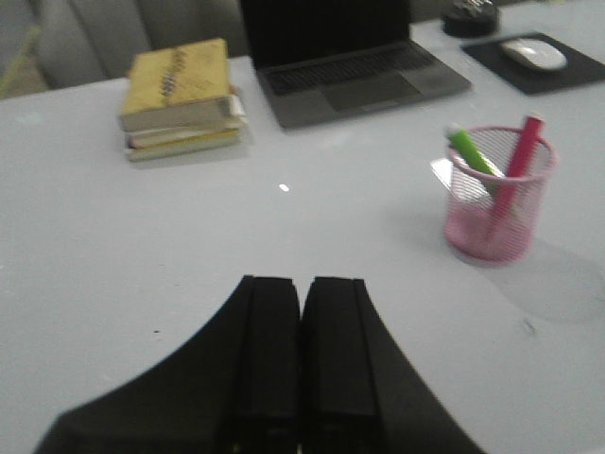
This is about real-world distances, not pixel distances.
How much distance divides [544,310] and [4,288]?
1.666 ft

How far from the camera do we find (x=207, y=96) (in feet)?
2.02

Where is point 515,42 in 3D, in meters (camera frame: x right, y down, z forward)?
(0.351, -0.271, 0.773)

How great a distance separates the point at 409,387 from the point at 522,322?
1.163 feet

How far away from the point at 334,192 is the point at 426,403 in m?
0.47

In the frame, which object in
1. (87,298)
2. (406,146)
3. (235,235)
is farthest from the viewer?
(406,146)

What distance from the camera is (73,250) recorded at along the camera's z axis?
1.660ft

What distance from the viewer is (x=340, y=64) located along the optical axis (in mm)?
803

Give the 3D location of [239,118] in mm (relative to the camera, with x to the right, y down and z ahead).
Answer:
(-88, -121, 642)

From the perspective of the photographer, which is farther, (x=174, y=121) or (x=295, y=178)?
(x=174, y=121)

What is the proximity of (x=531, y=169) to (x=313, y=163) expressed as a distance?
25.9cm

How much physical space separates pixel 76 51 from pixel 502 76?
33.20 inches

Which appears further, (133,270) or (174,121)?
(174,121)

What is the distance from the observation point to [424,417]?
2.77 inches

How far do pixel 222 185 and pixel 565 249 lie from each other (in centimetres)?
37.9

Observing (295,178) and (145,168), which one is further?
(145,168)

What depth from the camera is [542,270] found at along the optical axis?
0.43 meters

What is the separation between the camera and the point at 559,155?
56.4 centimetres

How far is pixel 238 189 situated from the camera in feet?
1.86

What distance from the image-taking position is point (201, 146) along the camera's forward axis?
642 millimetres

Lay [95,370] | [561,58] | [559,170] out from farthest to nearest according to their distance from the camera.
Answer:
[561,58]
[559,170]
[95,370]

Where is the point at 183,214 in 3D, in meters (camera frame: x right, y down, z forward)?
(-0.138, 0.010, 0.538)

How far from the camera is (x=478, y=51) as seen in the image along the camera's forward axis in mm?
815
